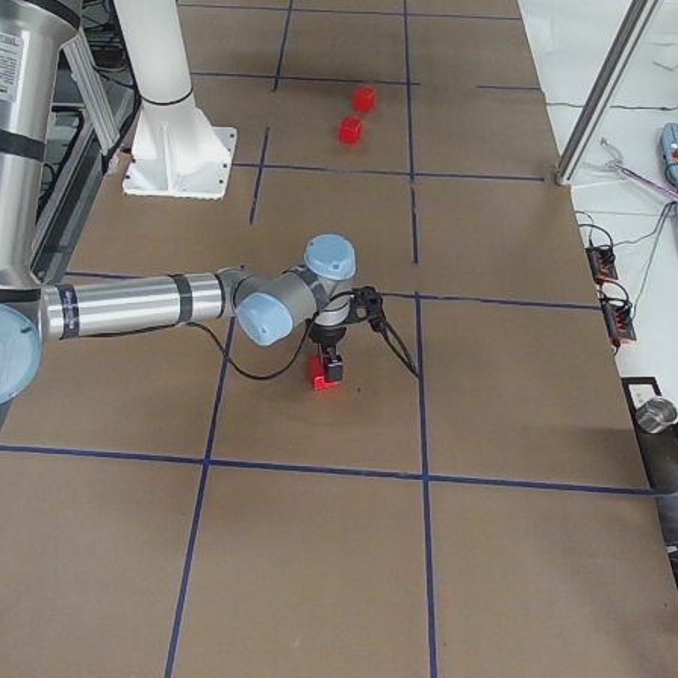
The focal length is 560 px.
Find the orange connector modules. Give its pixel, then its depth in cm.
(616, 312), 129.3 cm
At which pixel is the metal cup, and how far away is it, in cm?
(653, 416), 108.4 cm
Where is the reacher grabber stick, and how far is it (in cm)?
(619, 164), 164.8 cm
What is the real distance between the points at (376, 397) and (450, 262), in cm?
39.5
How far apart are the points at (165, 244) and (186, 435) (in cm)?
48.5
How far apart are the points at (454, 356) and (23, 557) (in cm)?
86.5
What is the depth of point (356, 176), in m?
1.461
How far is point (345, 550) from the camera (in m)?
0.935
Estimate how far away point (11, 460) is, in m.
1.024
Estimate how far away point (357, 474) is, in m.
1.008
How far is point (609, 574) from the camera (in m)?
0.916
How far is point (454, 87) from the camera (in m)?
1.693
